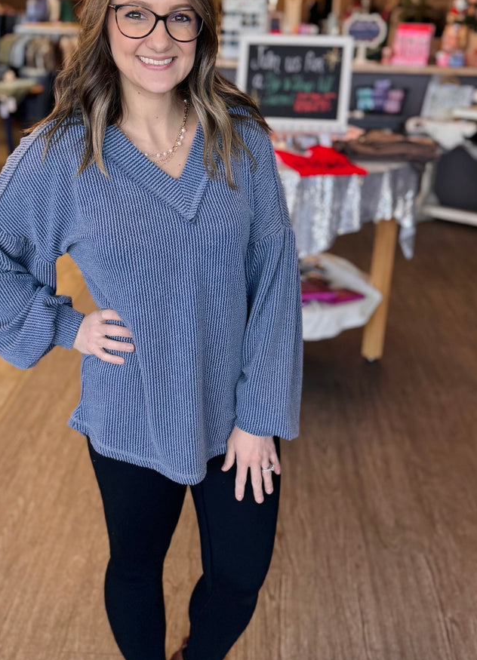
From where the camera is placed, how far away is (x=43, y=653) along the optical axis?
184cm

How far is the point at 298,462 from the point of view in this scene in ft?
8.98

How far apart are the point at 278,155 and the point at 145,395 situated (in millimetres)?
1865

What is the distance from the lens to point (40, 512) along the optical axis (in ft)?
7.73

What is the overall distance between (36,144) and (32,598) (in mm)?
1255

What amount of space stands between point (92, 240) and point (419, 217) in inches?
203

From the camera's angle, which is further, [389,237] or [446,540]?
[389,237]

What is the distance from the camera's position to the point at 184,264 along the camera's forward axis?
119 centimetres

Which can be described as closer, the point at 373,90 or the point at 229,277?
the point at 229,277

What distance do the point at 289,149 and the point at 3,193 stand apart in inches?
80.0

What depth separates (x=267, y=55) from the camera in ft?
10.7

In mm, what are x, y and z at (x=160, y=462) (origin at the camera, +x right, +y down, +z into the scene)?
(-125, 212, 1310)

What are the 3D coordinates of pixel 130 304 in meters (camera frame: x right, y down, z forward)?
(-0.16, -0.04, 1.22)

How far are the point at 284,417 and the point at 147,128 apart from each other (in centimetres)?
51

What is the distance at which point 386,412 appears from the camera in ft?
10.1

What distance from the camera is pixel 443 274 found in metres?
4.78

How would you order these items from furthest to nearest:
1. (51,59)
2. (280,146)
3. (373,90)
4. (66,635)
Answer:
(51,59) → (373,90) → (280,146) → (66,635)

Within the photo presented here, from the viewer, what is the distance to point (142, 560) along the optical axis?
1.42 metres

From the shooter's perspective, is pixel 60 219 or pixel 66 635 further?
pixel 66 635

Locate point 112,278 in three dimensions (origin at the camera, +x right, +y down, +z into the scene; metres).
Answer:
(-0.19, -0.08, 1.21)

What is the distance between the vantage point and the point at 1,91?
7.54 metres

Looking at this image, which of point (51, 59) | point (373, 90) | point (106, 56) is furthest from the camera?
point (51, 59)

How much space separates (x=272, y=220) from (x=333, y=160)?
1.68m
